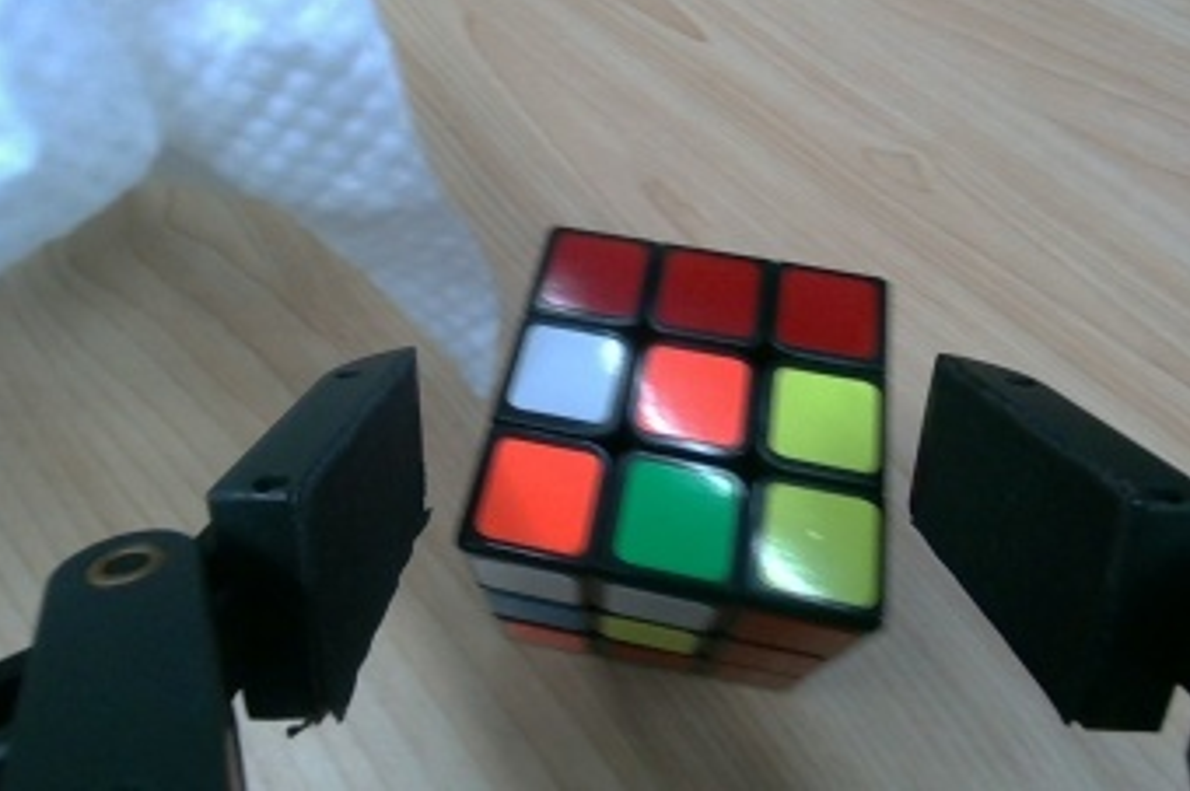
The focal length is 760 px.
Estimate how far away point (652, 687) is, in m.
0.14
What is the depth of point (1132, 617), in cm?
7.0
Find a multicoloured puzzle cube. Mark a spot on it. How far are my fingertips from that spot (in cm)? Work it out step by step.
Where the fingertips would meet: at (653, 428), depth ≈ 11.2 cm
Multicoloured puzzle cube: at (677, 453), depth ≈ 10.4 cm
Forward = object depth - fingertip depth = 10.4 - 11.2 = -0.8 cm
Right of the fingertips ≈ 0.3 cm
Down from the fingertips ≈ 0.3 cm
Straight-line distance = √(forward² + right² + down²) = √((-0.8)² + 0.3² + 0.3²) = 0.9 cm
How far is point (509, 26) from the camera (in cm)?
23.9
